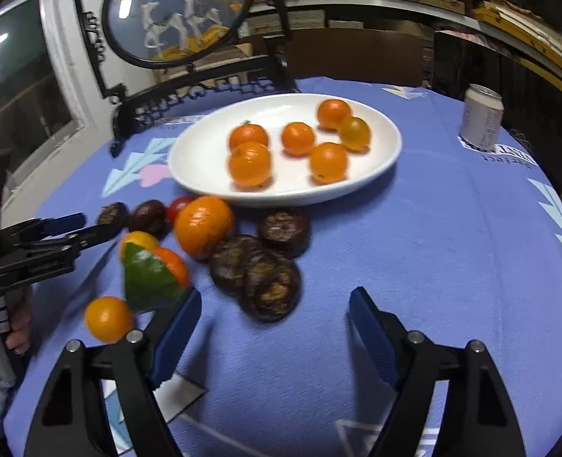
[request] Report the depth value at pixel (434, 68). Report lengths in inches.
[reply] 25.5 in.
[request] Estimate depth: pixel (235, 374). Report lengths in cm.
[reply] 11.5 cm.
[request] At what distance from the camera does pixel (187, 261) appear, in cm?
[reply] 17.5 cm.
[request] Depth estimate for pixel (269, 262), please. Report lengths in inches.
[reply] 4.9 in.
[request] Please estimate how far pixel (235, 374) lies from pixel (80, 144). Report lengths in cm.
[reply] 141.7 cm.
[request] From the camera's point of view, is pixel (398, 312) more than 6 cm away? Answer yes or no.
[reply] Yes.
